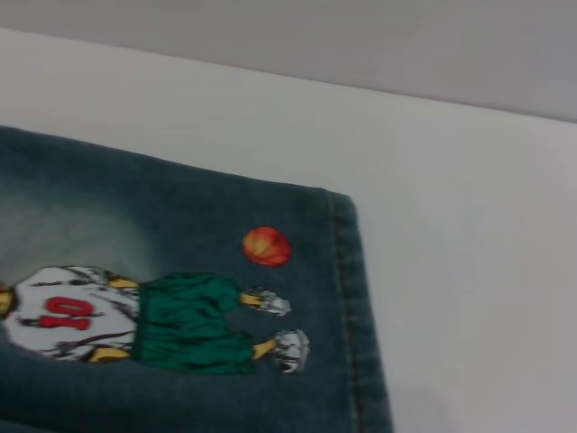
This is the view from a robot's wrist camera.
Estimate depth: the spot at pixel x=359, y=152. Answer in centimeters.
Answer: 39.3 centimetres
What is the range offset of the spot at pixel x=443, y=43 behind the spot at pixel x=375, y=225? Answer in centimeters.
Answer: 6.5 centimetres
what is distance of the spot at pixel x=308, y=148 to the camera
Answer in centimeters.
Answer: 38.6 centimetres
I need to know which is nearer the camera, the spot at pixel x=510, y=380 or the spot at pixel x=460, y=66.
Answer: The spot at pixel x=510, y=380
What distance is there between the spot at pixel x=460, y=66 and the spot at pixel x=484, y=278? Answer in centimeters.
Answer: 18.1 centimetres
